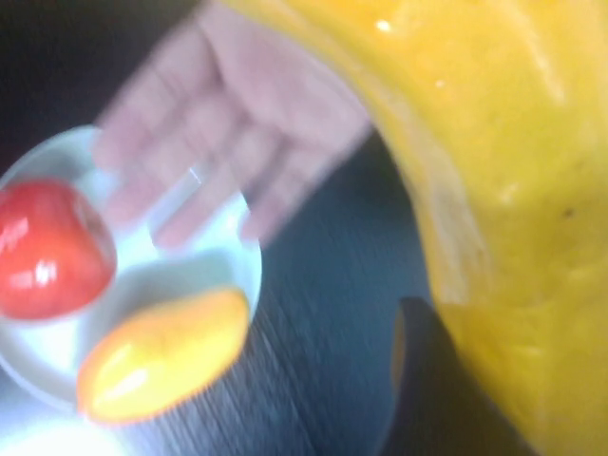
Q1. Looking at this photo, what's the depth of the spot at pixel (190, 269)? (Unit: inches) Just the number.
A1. 16.1

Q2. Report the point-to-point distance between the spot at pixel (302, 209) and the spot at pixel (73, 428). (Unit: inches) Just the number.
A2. 8.8

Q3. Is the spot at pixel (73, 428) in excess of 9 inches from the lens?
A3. Yes

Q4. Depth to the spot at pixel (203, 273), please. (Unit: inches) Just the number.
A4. 16.3

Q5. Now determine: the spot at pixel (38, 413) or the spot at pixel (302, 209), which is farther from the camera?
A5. spot at pixel (302, 209)

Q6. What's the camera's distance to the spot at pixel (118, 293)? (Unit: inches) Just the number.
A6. 15.3

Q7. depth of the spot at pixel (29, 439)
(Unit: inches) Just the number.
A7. 14.8

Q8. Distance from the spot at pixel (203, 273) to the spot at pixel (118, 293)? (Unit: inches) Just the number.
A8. 2.3

